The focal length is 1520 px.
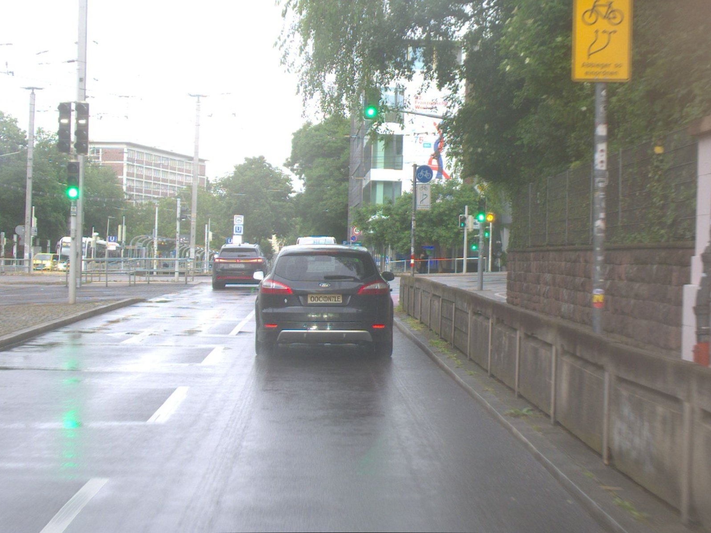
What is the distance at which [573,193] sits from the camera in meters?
27.0

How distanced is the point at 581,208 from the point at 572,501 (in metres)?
16.9

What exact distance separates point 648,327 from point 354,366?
3.72 meters

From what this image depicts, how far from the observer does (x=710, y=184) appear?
16.2 metres

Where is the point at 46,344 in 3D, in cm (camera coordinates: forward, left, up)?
(2292, 466, -118)

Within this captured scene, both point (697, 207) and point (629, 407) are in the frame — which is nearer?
point (629, 407)

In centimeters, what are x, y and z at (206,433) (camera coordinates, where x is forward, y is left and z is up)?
(1240, 122, -135)

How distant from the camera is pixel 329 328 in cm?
1880

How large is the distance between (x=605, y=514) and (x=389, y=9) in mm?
24353

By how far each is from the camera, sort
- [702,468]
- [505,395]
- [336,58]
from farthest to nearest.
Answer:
1. [336,58]
2. [505,395]
3. [702,468]

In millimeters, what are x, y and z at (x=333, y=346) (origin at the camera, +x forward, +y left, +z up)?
(18826, 267, -979)

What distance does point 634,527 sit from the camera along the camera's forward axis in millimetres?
7959

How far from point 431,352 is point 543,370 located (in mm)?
9154

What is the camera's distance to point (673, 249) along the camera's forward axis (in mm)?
17897

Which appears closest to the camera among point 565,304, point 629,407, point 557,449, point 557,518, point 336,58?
point 557,518

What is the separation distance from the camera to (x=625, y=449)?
9501 mm

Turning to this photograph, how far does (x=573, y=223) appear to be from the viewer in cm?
2670

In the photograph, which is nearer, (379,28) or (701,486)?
(701,486)

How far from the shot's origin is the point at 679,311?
17.3 metres

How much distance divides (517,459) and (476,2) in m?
20.3

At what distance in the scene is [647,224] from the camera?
65.6 ft

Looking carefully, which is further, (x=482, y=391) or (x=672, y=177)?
(x=672, y=177)

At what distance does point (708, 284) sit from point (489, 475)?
6111 mm
